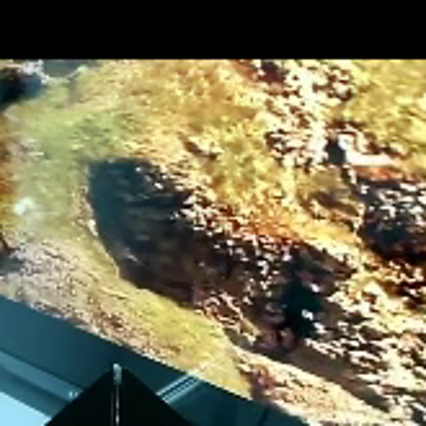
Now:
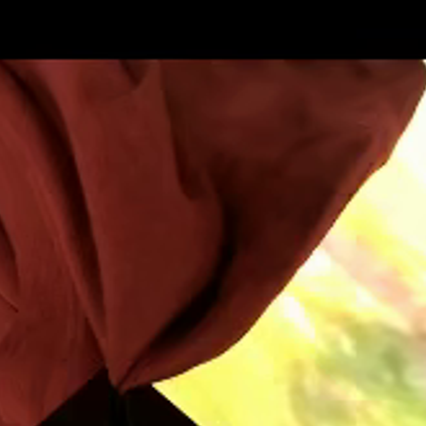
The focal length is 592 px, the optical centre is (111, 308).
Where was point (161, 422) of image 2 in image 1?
on the gripper
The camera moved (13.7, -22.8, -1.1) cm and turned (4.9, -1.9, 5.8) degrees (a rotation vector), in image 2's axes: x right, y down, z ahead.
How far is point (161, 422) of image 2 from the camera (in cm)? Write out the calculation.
Same point in image 1: it moves with the camera, so can't triangulate
Depth ≈ 15.2 cm
